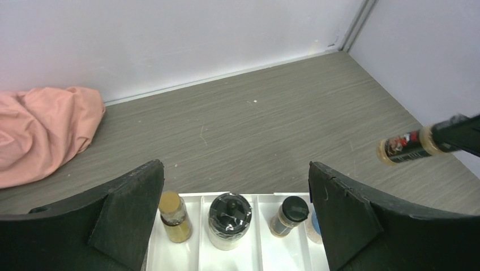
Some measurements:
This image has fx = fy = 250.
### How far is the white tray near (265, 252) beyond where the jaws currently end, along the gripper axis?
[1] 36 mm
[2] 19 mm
1

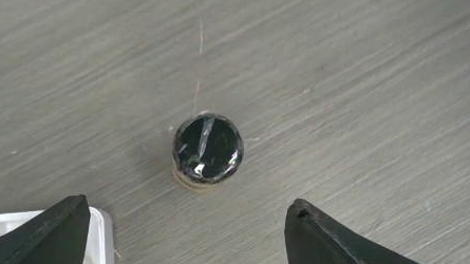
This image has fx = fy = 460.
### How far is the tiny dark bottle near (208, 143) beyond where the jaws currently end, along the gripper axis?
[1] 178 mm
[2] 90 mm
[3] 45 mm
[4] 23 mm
2

